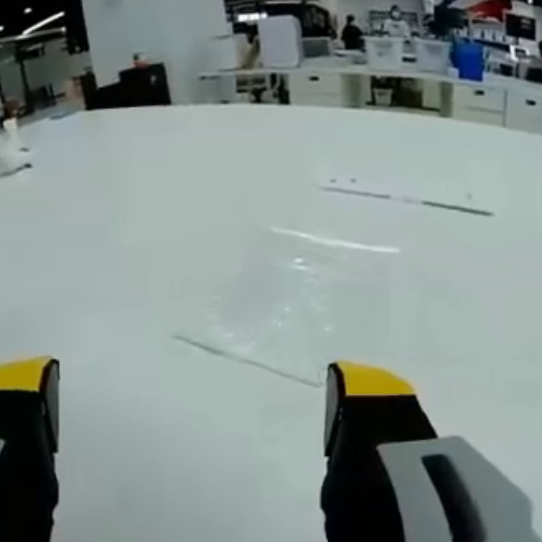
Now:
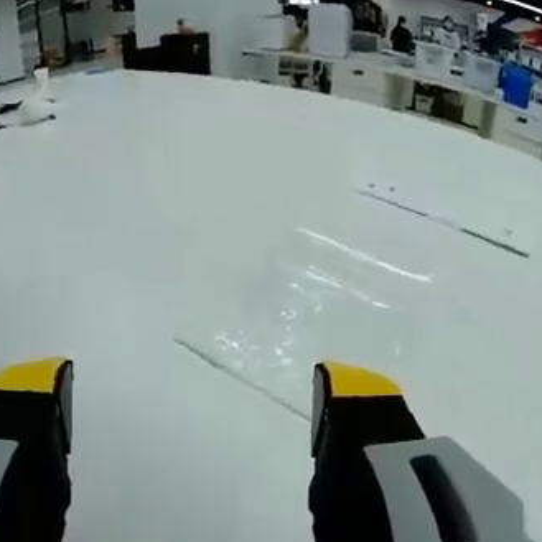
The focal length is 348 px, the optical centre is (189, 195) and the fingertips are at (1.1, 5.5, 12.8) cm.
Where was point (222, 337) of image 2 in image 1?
[217, 329]
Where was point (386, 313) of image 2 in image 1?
[362, 287]
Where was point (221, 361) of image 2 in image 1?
[219, 348]
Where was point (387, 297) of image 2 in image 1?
[363, 275]
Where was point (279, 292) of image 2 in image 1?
[259, 283]
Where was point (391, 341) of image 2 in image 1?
[370, 310]
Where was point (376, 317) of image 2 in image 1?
[353, 292]
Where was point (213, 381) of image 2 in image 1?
[210, 365]
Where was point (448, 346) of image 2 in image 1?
[426, 307]
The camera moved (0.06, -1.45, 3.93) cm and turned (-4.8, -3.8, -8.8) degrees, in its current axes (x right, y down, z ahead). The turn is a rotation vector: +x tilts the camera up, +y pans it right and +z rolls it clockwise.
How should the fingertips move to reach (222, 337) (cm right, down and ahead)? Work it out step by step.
In image 1: (217, 329)
Lens distortion: small
Corrected for the turn = (217, 329) rotated by (4.8, 3.8, 8.8) degrees = (221, 302)
Shift in y = 302 - 337 = -35 px
Pixels from centre = 302 - 195 = 107 px
Depth = (focal length * move down - pixels from centre * move ahead) / shift = (348 * (-1.45) - 107 * 3.93) / (-35) = (-504.6 - 420.51) / (-35) = -925.11 / (-35) = 26.4 cm
Right of the camera ≈ 2.7 cm
Down from the camera ≈ 11.5 cm
Offset = (right, down, depth) - fingertips = (2.7, 11.5, 26.4) - (1.1, 5.5, 12.8) = (1.6, 6.0, 13.6) cm
Is that point where the fingertips would close? no
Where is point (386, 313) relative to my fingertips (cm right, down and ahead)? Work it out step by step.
In image 1: (362, 287)
Lens distortion: too large to triangulate
Estimated depth ≈ 26.7 cm
Right of the camera ≈ 17.9 cm
Down from the camera ≈ 10.8 cm
Offset = (right, down, depth) - fingertips = (17.9, 10.8, 26.7) - (1.1, 5.5, 12.8) = (16.8, 5.3, 13.9) cm
Is that point where the fingertips would close? no
